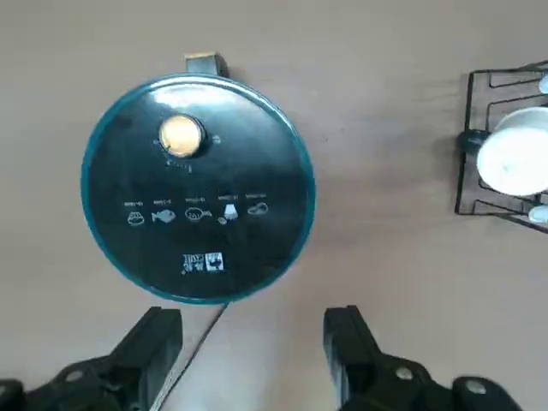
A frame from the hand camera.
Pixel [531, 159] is 15.1cm above the table.
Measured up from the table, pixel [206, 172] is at 25.9cm.
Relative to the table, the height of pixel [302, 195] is 25.7cm.
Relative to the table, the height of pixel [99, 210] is 25.8cm.
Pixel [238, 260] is 25.9cm above the table.
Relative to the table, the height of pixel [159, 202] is 25.9cm.
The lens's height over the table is 54.3cm.
